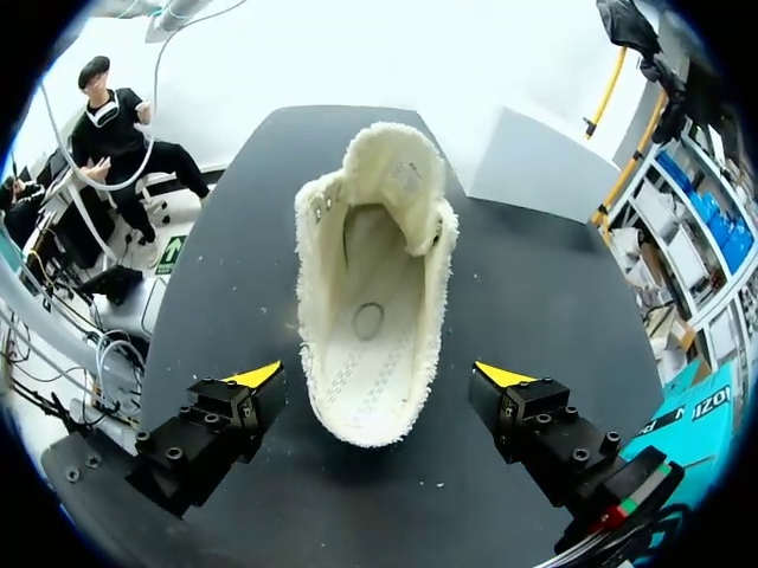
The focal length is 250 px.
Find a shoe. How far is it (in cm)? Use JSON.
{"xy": [374, 219], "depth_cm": 25.1}
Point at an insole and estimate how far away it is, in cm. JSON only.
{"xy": [372, 340], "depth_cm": 17.7}
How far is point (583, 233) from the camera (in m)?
0.335
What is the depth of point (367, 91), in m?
1.099
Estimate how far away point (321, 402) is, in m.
0.118
